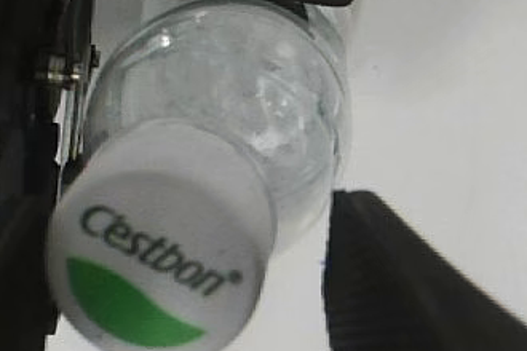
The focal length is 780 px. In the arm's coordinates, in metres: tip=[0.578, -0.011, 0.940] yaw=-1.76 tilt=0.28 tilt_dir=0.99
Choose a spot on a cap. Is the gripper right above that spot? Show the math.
Cap: at (162, 268)
Going straight down, the gripper lands at: (187, 251)
Error right in the image ≈ -0.001 m
Error up in the image ≈ 0.004 m
Image right, in the arm's axes = (cos(yaw), sin(yaw)) = (cos(-1.76), sin(-1.76)) = (-0.188, -0.982)
Image up, in the arm's axes = (-sin(yaw), cos(yaw)) = (0.982, -0.188)
Move = error right × image right + error up × image up = -0.001 × (-0.188, -0.982) + 0.004 × (0.982, -0.188) = (0.004, 0.000) m
Target = tip + move = (0.578, -0.011) + (0.004, 0.000) = (0.582, -0.011) m
Length of the move = √(0.004² + 0.000²) = 0.004 m
Lined up (within 0.02 m)? 0.004 < 0.02, so yes
